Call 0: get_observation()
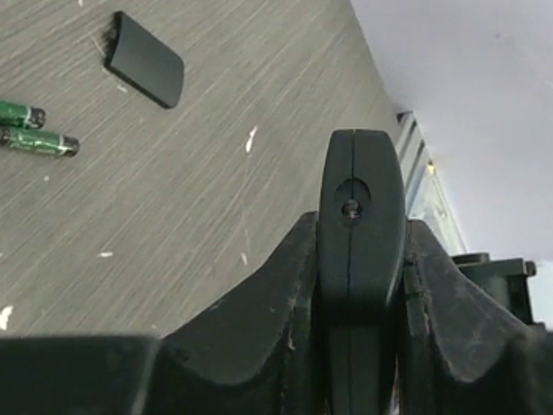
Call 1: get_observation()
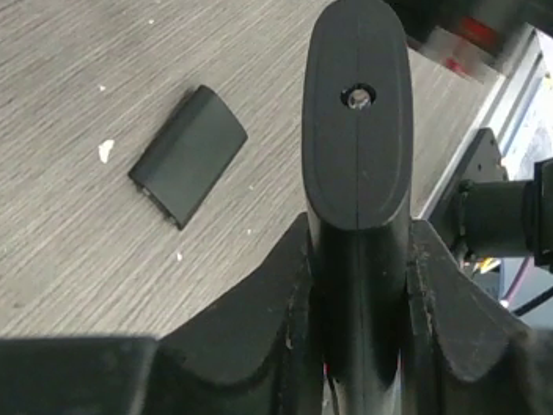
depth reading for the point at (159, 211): 32.9 cm
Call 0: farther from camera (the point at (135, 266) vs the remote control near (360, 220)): The point at (135, 266)
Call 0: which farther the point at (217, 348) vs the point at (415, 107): The point at (415, 107)
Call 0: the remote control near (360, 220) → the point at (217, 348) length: 3.5 cm
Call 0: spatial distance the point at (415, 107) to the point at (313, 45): 21.6 cm
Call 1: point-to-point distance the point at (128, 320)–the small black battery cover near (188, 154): 8.0 cm
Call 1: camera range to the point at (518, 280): 63.1 cm
